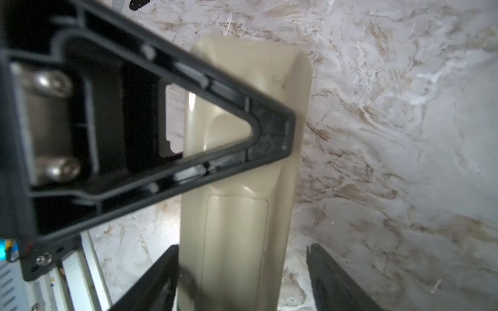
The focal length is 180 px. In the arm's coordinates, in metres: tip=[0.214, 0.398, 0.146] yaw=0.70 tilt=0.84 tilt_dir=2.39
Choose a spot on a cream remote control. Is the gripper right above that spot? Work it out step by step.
Cream remote control: pixel (236, 228)
Spot straight below the gripper: (242, 254)
Error right in the image ~ 0.002 m
Error up in the image ~ 0.012 m
Image right, in the arm's axes = (cos(yaw), sin(yaw)) = (cos(0.70), sin(0.70)) = (0.765, 0.644)
Image up, in the arm's axes = (-sin(yaw), cos(yaw)) = (-0.644, 0.765)
Move = error right * image right + error up * image up = 0.002 * (0.765, 0.644) + 0.012 * (-0.644, 0.765) = (-0.006, 0.010) m
New position = tip + move = (0.214, 0.398) + (-0.006, 0.010) = (0.208, 0.408) m
Length of the move = sqrt((-0.006)**2 + 0.010**2) = 0.012 m
Lined up (within 0.02 m)? 0.012 < 0.02, so yes
